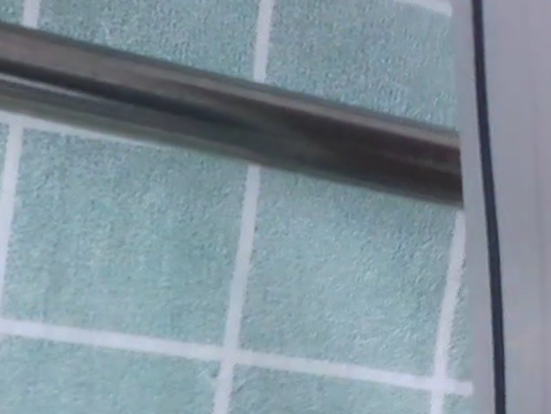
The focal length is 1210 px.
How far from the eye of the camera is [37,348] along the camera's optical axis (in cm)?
23.1

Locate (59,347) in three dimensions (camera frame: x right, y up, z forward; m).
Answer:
(-0.042, -0.027, 0.233)

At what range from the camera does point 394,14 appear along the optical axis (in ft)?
0.88

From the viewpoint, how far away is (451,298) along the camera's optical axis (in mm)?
266

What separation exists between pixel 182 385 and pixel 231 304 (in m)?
0.02

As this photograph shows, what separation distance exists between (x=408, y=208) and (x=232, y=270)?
0.139 feet

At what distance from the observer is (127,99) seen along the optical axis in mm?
243

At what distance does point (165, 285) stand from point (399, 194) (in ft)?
0.18

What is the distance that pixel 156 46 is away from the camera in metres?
0.25

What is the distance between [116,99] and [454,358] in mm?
91

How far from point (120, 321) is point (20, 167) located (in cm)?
3.6

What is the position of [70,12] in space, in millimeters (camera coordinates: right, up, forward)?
(-41, 38, 242)

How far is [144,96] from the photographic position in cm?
24.5

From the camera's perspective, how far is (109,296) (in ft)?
0.78

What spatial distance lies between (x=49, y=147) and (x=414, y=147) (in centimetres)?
7.8

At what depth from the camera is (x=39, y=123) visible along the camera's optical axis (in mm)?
237

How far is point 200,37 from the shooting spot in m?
0.25

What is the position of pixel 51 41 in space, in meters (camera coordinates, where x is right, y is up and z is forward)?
(-0.044, 0.032, 0.239)
